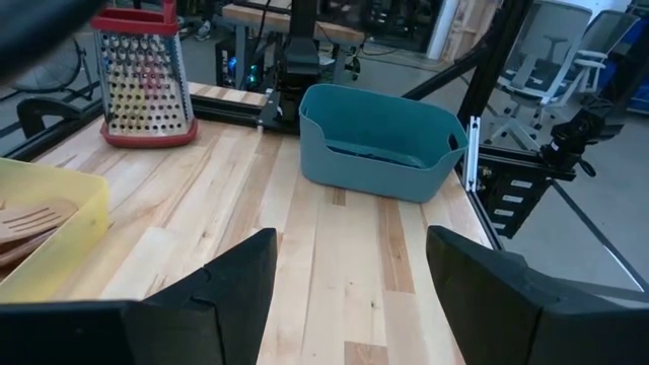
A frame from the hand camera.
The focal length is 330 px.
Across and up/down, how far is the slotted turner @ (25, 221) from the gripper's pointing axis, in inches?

13.9 in to the left; 4.3 in down

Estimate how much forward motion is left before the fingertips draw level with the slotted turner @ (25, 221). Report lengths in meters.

0.235 m

